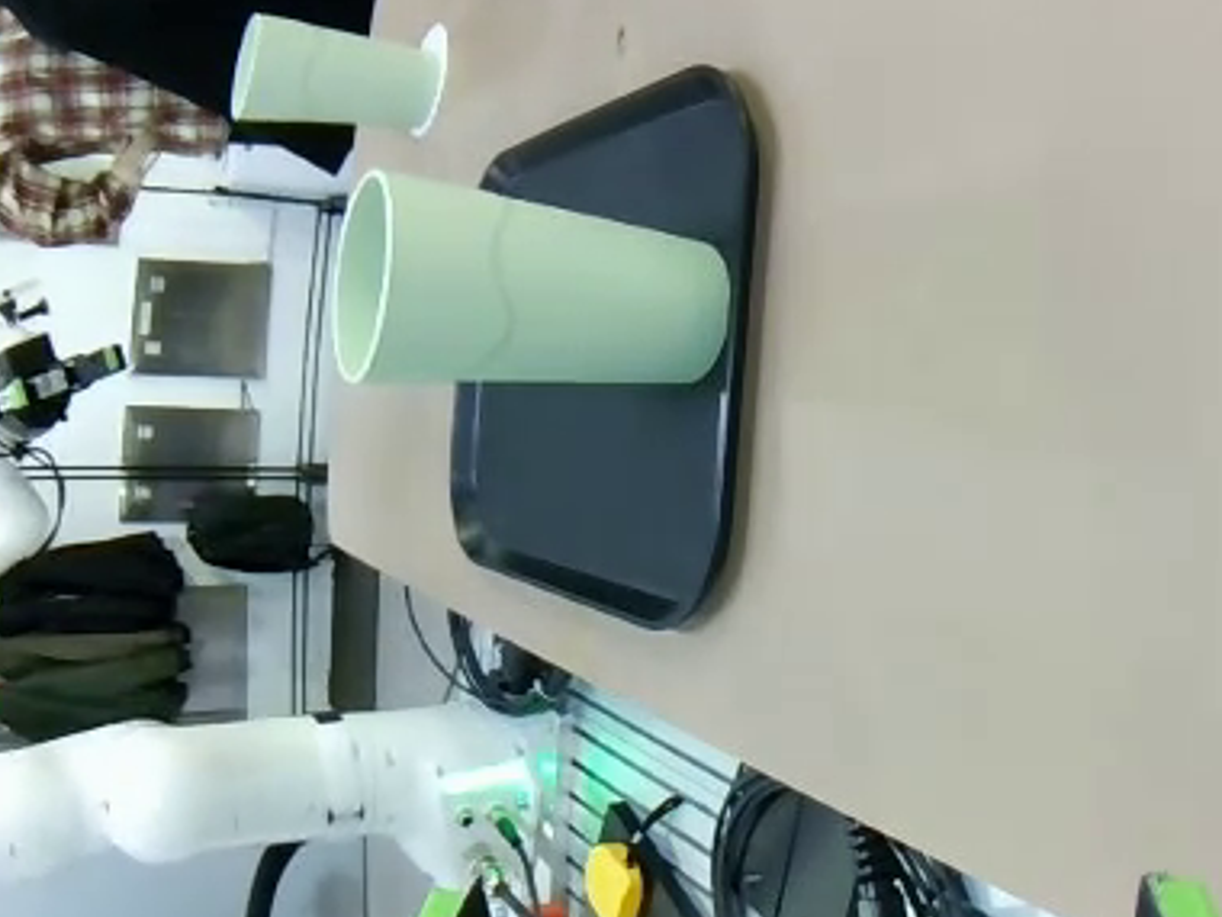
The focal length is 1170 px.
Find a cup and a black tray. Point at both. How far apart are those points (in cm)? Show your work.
Cup: pixel (464, 284), depth: about 42.1 cm
Black tray: pixel (593, 487), depth: about 61.4 cm
Difference in the image plane: about 6.4 cm
Depth difference = 61.4 - 42.1 = 19.3 cm
Distance = sqrt(difference in the image plane^2 + depth difference^2) = sqrt(6.4^2 + 19.3^2) = 20.3 cm
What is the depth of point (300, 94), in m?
0.787
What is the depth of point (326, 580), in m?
4.253
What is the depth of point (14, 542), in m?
1.013
